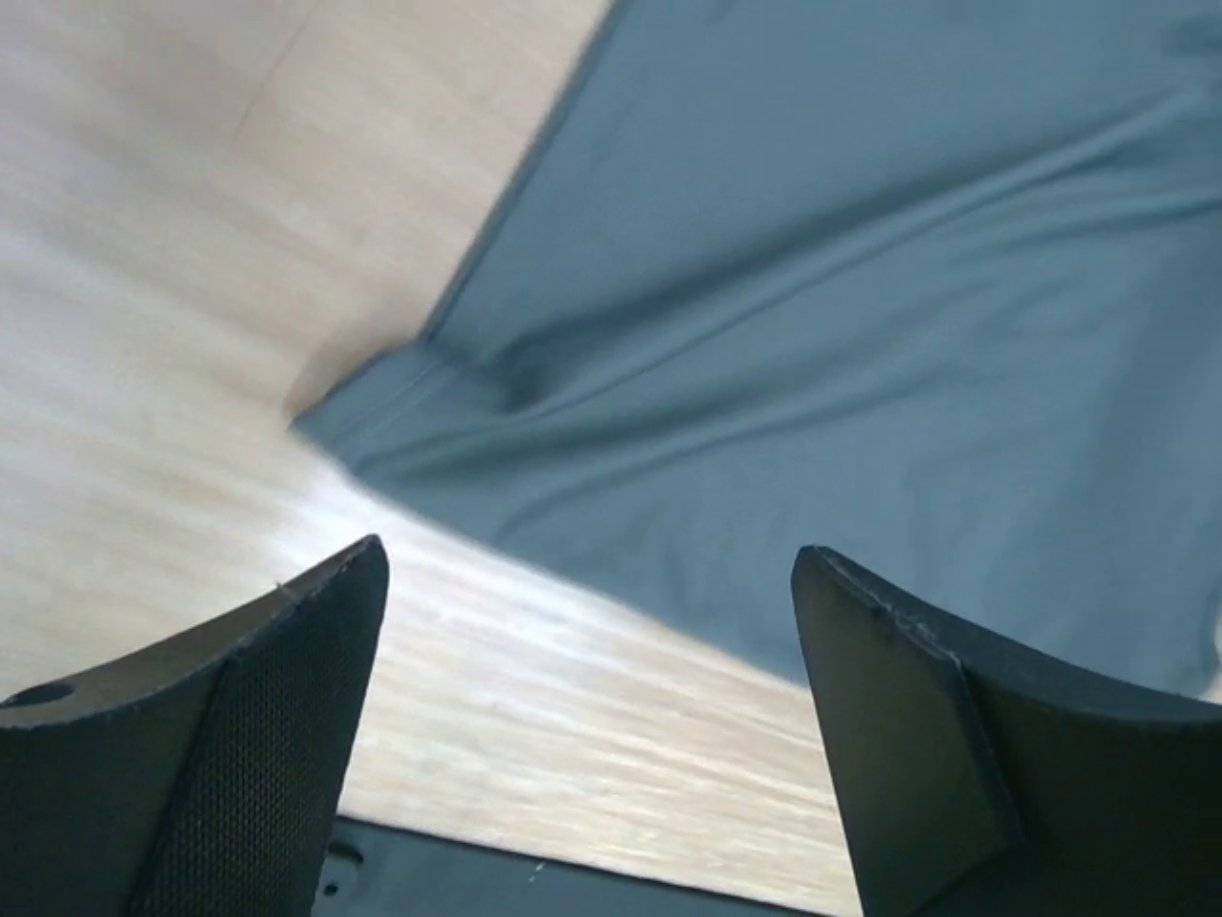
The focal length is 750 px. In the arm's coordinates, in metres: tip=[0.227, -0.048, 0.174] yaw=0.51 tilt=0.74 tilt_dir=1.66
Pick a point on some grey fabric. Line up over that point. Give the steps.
Grey fabric: pixel (854, 277)
Where the gripper would land: (454, 426)
Offset right in the picture ≈ 0.188 m
Offset up in the picture ≈ 0.060 m
Picture right, in the arm's axes = (cos(yaw), sin(yaw)) = (cos(0.51), sin(0.51)) = (0.873, 0.488)
Picture up, in the arm's axes = (-sin(yaw), cos(yaw)) = (-0.488, 0.873)
Move = offset right × picture right + offset up × picture up = 0.188 × (0.873, 0.488) + 0.060 × (-0.488, 0.873) = (0.135, 0.144) m
New position = tip + move = (0.227, -0.048) + (0.135, 0.144) = (0.362, 0.096) m
Distance to move = √(0.135² + 0.144²) = 0.197 m
Lined up already (within 0.02 m)? 0.197 ≥ 0.02, so no
